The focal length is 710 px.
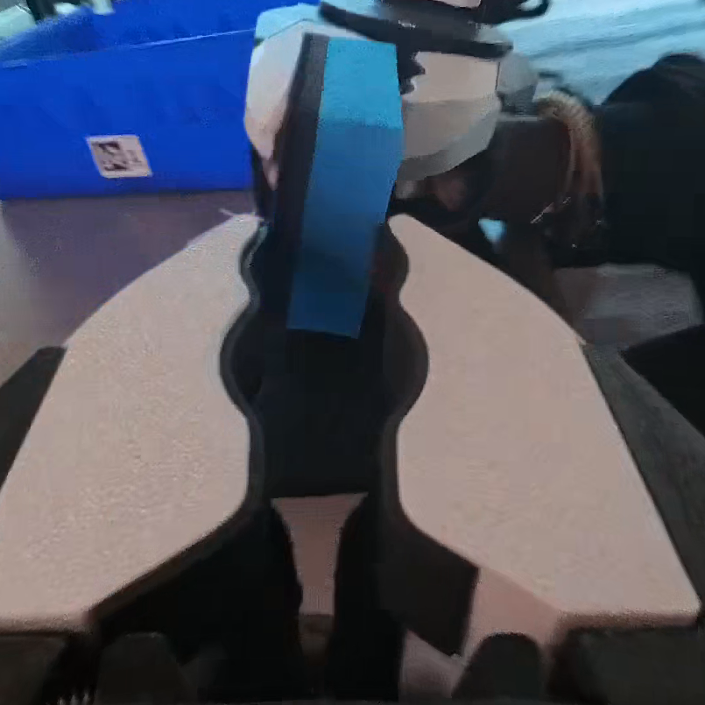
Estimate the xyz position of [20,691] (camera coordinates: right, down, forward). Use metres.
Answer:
(-0.027, 0.027, 0.060)

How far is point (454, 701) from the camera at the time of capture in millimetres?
57

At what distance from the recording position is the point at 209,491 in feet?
0.248

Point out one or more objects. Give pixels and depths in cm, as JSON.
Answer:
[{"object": "blue-and-black foam block", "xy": [344, 165], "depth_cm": 12.2}, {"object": "blue bin", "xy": [71, 109], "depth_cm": 44.3}]

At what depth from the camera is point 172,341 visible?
0.094m

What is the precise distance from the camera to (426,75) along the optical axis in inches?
7.75

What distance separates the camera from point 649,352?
0.942 ft

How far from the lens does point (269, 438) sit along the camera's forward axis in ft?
0.787

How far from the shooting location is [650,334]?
29.6 cm

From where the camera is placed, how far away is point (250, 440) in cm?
8.1
